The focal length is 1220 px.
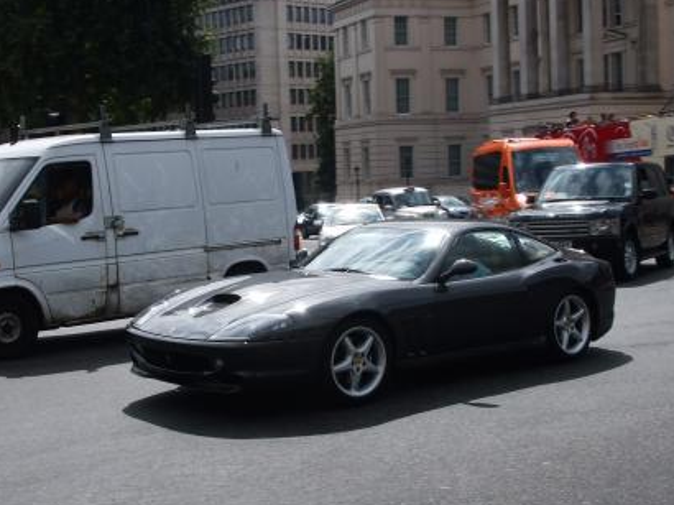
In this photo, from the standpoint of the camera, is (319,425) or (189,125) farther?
(189,125)

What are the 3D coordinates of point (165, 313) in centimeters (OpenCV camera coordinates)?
(-133, 47, 947)

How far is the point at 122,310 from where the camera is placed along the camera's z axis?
1347cm

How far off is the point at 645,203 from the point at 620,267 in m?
1.57

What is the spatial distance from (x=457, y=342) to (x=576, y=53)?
63.3m

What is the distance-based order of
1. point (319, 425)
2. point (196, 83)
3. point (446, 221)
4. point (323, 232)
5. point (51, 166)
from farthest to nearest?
point (323, 232) → point (196, 83) → point (51, 166) → point (446, 221) → point (319, 425)

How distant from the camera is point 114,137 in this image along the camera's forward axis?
44.4 ft

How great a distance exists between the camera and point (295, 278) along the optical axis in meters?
9.82

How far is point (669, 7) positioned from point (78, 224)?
188 feet

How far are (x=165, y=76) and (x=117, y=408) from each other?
33.7 meters

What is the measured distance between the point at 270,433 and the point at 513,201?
71.7 ft

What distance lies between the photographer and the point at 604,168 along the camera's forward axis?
21.3m

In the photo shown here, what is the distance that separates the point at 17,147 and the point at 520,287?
6128 millimetres

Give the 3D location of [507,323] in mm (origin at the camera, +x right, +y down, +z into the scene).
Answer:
(1422, 592, 10261)

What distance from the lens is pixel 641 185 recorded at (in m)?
20.8

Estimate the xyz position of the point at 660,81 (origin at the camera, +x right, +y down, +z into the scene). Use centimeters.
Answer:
(1679, -887, 6455)

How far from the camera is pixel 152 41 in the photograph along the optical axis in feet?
136

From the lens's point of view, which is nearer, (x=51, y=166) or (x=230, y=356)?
(x=230, y=356)

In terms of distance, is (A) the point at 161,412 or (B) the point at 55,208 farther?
(B) the point at 55,208

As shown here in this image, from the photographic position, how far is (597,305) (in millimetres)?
11172

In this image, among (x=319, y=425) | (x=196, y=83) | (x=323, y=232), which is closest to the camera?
(x=319, y=425)

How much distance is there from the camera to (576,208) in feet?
66.2

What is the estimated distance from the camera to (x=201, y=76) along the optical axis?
19.4 metres
